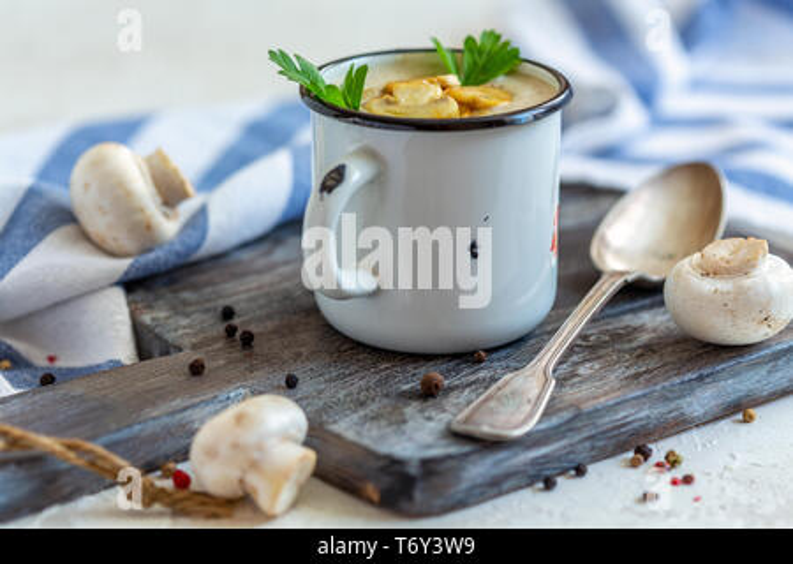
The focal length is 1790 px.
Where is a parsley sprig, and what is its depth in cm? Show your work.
Location: (318, 80)
Endpoints: (270, 59), (362, 94)
Apparent span = sqrt((362 - 270)^2 + (94 - 59)^2) = 98 px
Actual span: about 3.0 cm
Distance from the camera = focal length * actual span / apparent span = 1790 * 3.0 / 98 = 54.8 cm
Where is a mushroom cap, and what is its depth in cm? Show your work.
Location: (125, 198)
Endpoints: (73, 170), (178, 224)
Apparent span = sqrt((178 - 73)^2 + (224 - 170)^2) = 118 px
Actual span: about 4.2 cm
Distance from the camera = focal length * actual span / apparent span = 1790 * 4.2 / 118 = 63.7 cm
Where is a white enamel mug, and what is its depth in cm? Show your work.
Location: (436, 194)
Endpoints: (348, 335), (548, 67)
Apparent span = sqrt((548 - 348)^2 + (335 - 67)^2) = 334 px
Actual span: about 10.3 cm
Distance from the camera = focal length * actual span / apparent span = 1790 * 10.3 / 334 = 55.2 cm
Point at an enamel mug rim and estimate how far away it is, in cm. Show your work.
Location: (452, 122)
Endpoints: (303, 101), (568, 101)
Apparent span = 568 - 303 = 265 px
Actual span: about 8.0 cm
Distance from the camera = focal length * actual span / apparent span = 1790 * 8.0 / 265 = 54.0 cm
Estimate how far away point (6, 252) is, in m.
0.622
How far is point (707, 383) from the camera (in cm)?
54.9
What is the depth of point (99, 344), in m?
0.598
